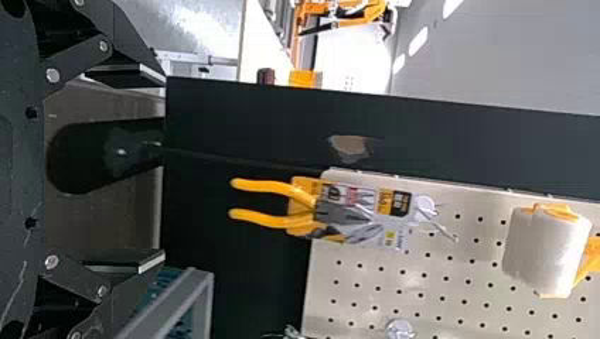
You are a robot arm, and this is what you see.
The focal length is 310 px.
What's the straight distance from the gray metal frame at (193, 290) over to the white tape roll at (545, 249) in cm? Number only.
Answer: 35.8
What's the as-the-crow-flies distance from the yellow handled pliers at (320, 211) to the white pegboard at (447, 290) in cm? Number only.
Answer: 22.3
